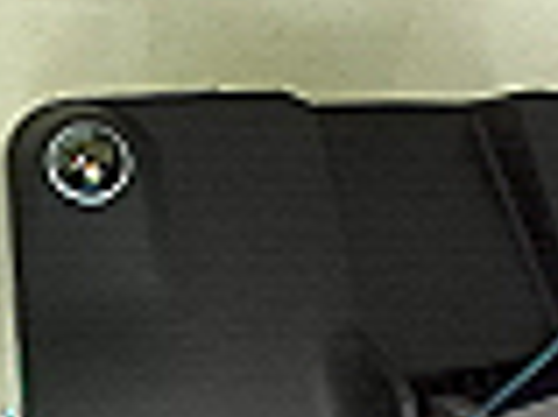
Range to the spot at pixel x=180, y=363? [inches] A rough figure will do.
around 16 in
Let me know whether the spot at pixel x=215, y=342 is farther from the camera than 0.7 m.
no
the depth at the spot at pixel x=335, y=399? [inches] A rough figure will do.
around 16 in
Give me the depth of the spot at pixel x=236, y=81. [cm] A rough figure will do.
around 80 cm
